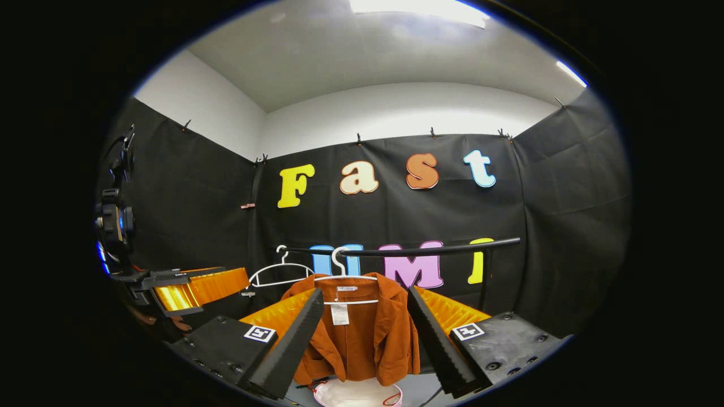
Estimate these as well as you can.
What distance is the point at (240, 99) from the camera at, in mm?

I'd estimate 1338 mm.

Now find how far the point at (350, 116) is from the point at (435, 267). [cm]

Estimated: 167.8 cm.

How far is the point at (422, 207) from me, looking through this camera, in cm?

Roughly 92.7 cm from the viewpoint.

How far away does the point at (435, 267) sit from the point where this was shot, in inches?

The camera is 32.4 in from the point at (435, 267).

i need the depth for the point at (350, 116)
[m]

I'd say 1.607 m.

